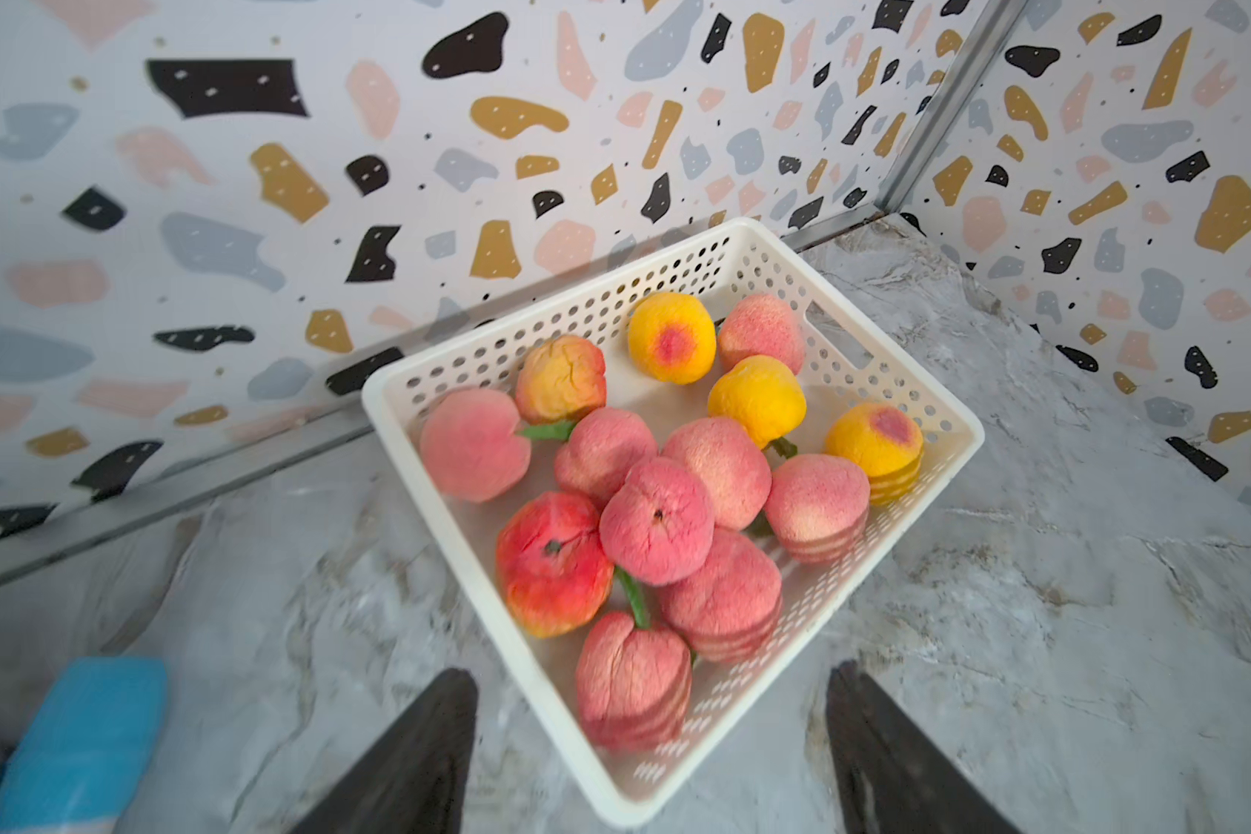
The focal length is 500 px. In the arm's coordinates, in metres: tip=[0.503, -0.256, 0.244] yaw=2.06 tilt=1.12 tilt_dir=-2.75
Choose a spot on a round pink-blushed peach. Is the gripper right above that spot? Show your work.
Round pink-blushed peach: pixel (712, 446)
Where the gripper would land: (588, 755)
Gap right in the picture ≈ 0.066 m
Gap up in the picture ≈ 0.152 m
Picture right, in the arm's axes = (cos(yaw), sin(yaw)) = (cos(2.06), sin(2.06)) = (-0.470, 0.883)
Picture up, in the arm's axes = (-sin(yaw), cos(yaw)) = (-0.883, -0.470)
Move = gap right × picture right + gap up × picture up = 0.066 × (-0.470, 0.883) + 0.152 × (-0.883, -0.470) = (-0.165, -0.013) m
Target = tip + move = (0.503, -0.256) + (-0.165, -0.013) = (0.338, -0.269) m
Length of the move = √((-0.165)² + (-0.013)²) = 0.166 m
Lined up (within 0.02 m)? 0.166 ≥ 0.02, so no
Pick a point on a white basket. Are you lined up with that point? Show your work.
White basket: pixel (731, 264)
Where the gripper would land: (588, 755)
Gap right in the picture ≈ 0.108 m
Gap up in the picture ≈ 0.357 m
Picture right, in the arm's axes = (cos(yaw), sin(yaw)) = (cos(2.06), sin(2.06)) = (-0.470, 0.883)
Picture up, in the arm's axes = (-sin(yaw), cos(yaw)) = (-0.883, -0.470)
Move = gap right × picture right + gap up × picture up = 0.108 × (-0.470, 0.883) + 0.357 × (-0.883, -0.470) = (-0.366, -0.072) m
Target = tip + move = (0.503, -0.256) + (-0.366, -0.072) = (0.137, -0.328) m
Length of the move = √((-0.366)² + (-0.072)²) = 0.373 m
Lined up (within 0.02 m)? 0.373 ≥ 0.02, so no
